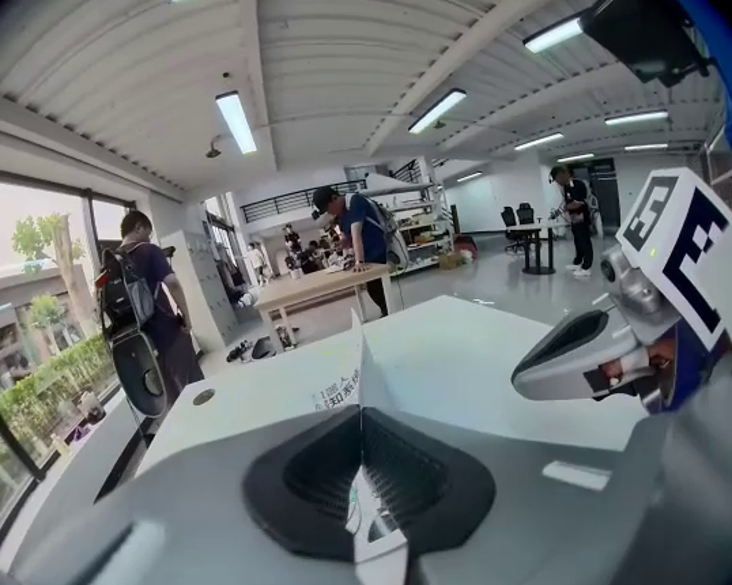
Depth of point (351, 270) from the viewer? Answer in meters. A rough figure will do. 1.68m
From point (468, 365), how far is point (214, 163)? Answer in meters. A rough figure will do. 4.12m
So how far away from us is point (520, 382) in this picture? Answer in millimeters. 129mm
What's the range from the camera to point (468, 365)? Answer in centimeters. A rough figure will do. 31cm
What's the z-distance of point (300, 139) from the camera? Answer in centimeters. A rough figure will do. 286cm
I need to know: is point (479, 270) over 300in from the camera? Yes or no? no
